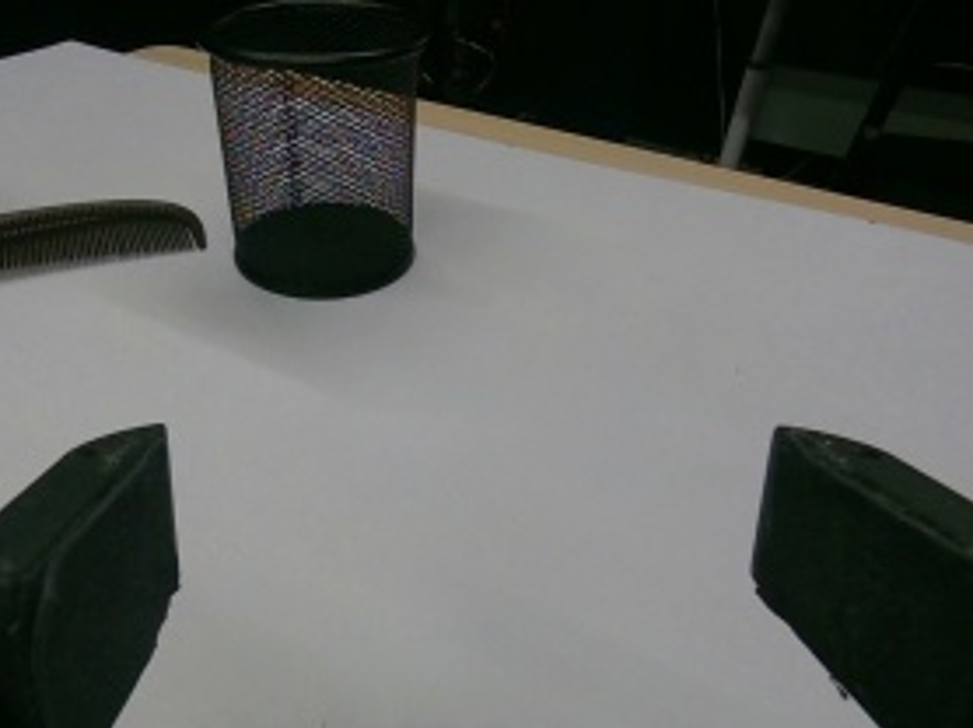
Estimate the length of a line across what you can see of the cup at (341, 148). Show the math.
True size ≈ 7.6 cm
Edge pixels: (222, 148), (414, 148)
Size in pixels = 414 - 222 = 192 px
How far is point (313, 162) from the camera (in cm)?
28.7
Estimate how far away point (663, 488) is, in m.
0.243
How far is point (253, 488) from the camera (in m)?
0.240
